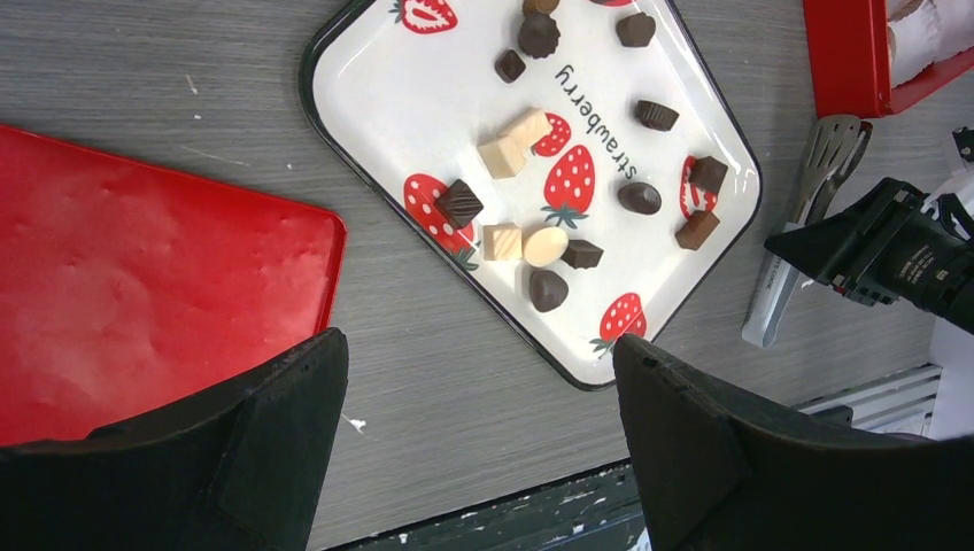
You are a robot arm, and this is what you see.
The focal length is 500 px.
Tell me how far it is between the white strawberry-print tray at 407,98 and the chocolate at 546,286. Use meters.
0.167m
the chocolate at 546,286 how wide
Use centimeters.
3.1cm
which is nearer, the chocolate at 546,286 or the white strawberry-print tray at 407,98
The white strawberry-print tray
